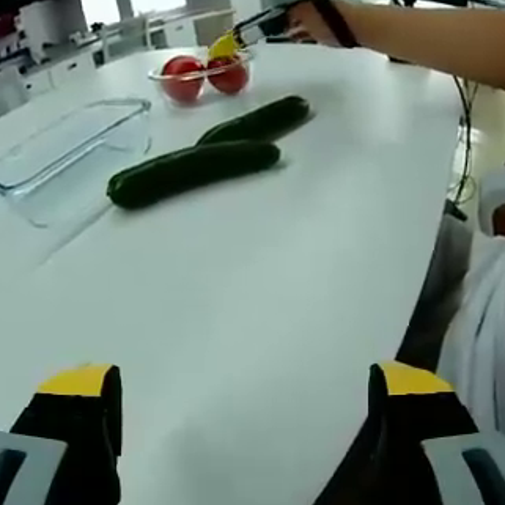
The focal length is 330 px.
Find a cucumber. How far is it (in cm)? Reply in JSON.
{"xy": [195, 167], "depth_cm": 28.9}
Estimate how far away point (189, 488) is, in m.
0.105
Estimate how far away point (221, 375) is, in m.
0.153
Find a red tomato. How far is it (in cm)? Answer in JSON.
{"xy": [186, 90], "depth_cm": 46.9}
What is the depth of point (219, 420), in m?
0.133
